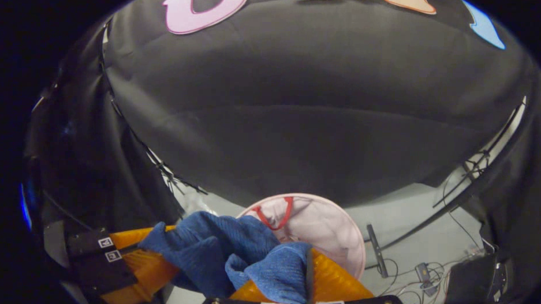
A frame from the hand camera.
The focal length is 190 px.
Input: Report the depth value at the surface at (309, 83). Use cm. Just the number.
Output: 43
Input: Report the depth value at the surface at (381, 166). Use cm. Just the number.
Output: 57
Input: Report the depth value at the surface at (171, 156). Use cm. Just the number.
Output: 75
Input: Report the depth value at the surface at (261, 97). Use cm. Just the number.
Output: 48
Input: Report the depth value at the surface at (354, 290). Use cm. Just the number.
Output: 6
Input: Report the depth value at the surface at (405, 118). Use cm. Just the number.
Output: 40
